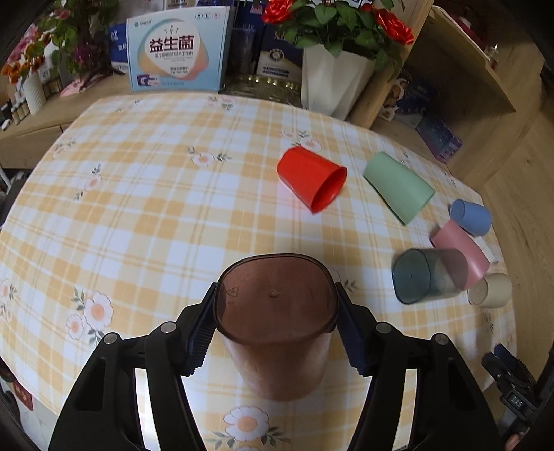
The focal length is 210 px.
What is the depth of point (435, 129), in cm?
53.6
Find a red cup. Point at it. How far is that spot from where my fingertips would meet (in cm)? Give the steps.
Where the fingertips would meet: at (275, 286), depth: about 13.1 cm
Red cup: at (312, 177), depth: about 21.9 cm
Ahead = object depth - fingertip depth = 21.9 - 13.1 = 8.8 cm
Right of the fingertips: about 3.9 cm
Down from the fingertips: about -9.1 cm
Distance = sqrt(ahead^2 + right^2 + down^2) = sqrt(8.8^2 + 3.9^2 + (-9.1)^2) = 13.2 cm
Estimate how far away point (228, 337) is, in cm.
8.5
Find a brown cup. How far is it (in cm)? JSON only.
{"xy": [276, 304], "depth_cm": 9.7}
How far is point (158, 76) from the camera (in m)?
0.385
